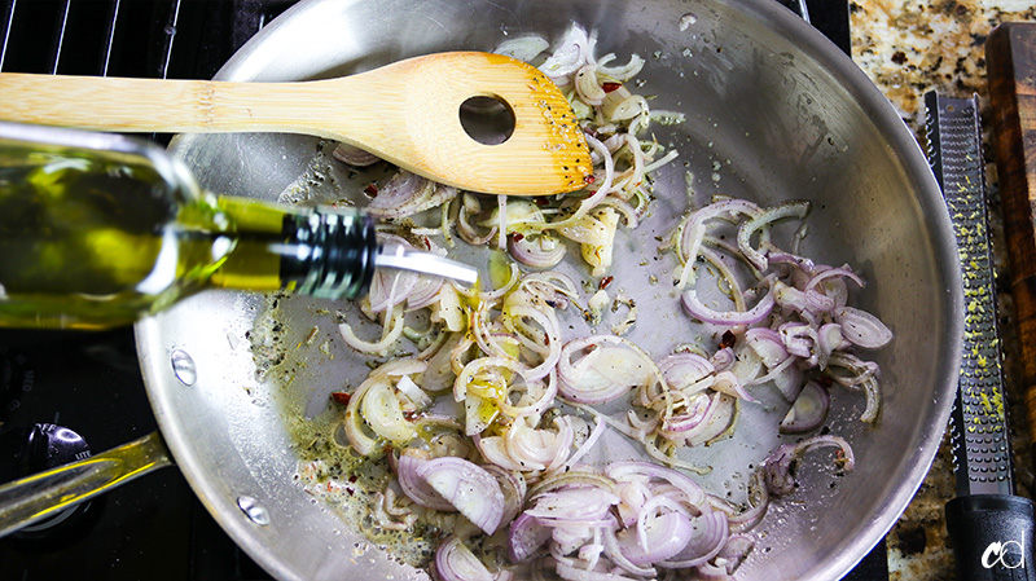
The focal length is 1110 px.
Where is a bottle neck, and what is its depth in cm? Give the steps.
Position in the image: (328, 252)
Endpoints: (277, 251), (376, 254)
Size in pixels = sqrt((376 - 277)^2 + (254 - 251)^2) = 99 px
Actual size: about 3.6 cm
Distance = focal length * actual size / size in pixels = 1110 * 3.6 / 99 = 40.4 cm
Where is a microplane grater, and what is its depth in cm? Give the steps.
Position in the image: (979, 298)
Endpoints: (956, 100), (991, 492)
Size in pixels = sqrt((991 - 956)^2 + (492 - 100)^2) = 394 px
Actual size: about 20.2 cm
Distance = focal length * actual size / size in pixels = 1110 * 20.2 / 394 = 56.9 cm
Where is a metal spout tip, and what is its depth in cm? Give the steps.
Position in the image: (424, 263)
Endpoints: (377, 254), (477, 276)
Size in pixels = sqrt((477 - 377)^2 + (276 - 254)^2) = 102 px
Actual size: about 3.9 cm
Distance = focal length * actual size / size in pixels = 1110 * 3.9 / 102 = 42.4 cm
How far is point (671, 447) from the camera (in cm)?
57.0
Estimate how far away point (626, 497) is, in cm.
53.9
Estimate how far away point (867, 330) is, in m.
0.57
